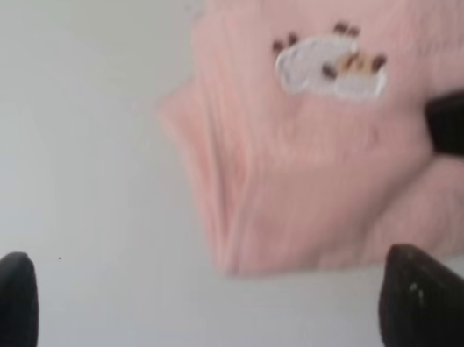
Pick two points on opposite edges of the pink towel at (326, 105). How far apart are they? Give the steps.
Actual size ≈ 17.3 cm
Opposite edges: (162, 119), (439, 96)
Apparent size = sqrt((439 - 162)^2 + (119 - 96)^2) = 278 px
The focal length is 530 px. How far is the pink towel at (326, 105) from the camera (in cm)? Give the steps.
Distance = focal length * actual size / apparent size = 530 * 17.3 / 278 = 33.0 cm
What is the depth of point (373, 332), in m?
0.35
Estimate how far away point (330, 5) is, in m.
0.34
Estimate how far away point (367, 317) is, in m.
0.35
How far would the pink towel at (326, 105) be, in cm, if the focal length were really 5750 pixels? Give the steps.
Distance = focal length * actual size / apparent size = 5750 * 17.3 / 278 = 357.8 cm
